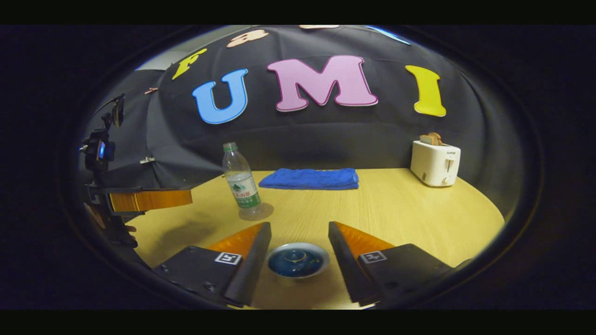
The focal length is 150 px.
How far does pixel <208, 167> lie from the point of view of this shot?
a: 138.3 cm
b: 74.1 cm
b
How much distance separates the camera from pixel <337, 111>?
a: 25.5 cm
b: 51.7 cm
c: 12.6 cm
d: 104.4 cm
b
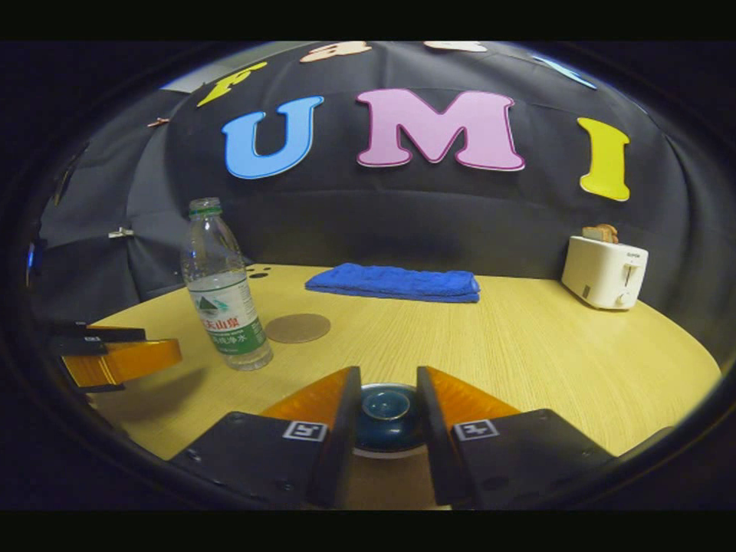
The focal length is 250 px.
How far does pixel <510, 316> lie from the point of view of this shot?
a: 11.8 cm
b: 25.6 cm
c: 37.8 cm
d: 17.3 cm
c
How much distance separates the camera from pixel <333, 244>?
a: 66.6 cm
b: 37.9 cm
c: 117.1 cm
a
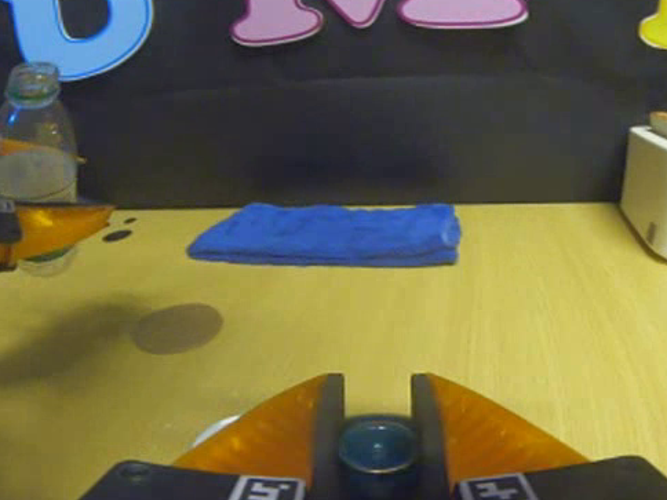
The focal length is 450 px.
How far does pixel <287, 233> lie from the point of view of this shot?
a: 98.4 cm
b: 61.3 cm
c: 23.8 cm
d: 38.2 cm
b
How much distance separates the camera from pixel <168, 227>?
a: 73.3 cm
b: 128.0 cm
a
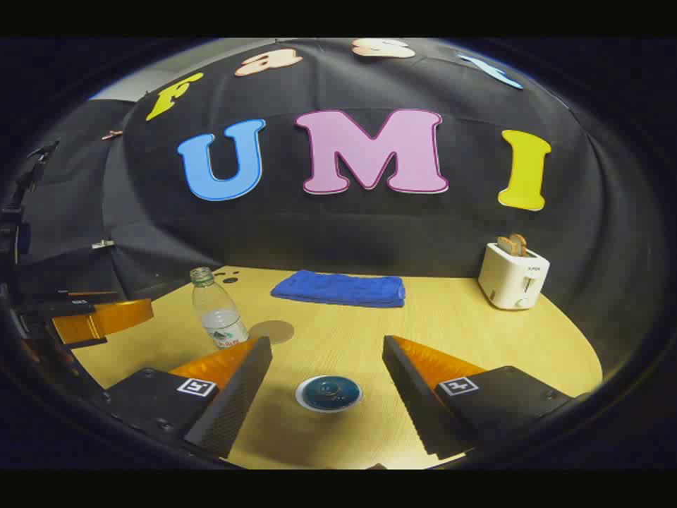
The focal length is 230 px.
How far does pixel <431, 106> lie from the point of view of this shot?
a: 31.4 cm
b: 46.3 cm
b
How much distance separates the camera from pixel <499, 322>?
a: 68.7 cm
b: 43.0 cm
b
